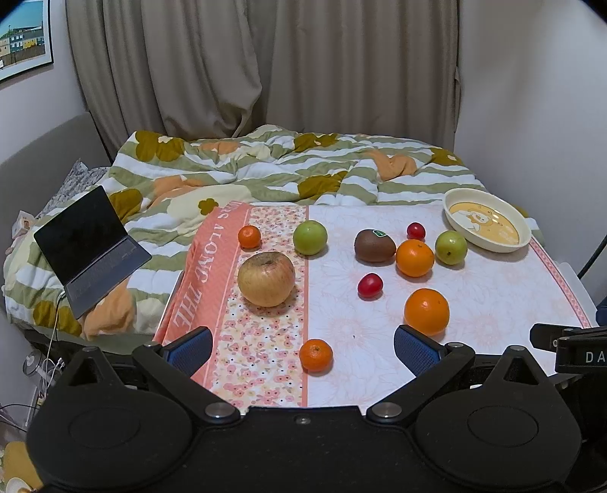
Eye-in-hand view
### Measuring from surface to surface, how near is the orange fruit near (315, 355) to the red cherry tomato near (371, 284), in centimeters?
9.5

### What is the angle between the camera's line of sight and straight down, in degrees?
50

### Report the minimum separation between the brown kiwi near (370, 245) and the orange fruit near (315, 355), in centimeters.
15.7

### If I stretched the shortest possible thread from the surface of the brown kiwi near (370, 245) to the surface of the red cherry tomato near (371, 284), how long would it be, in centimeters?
4.2

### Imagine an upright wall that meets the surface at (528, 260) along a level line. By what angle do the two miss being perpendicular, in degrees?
0

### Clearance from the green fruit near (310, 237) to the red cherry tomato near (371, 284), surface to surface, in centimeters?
8.5

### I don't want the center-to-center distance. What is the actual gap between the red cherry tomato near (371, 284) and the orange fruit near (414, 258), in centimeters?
4.0

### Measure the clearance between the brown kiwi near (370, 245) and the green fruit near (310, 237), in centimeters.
4.2

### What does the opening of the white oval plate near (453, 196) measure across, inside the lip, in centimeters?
19.0

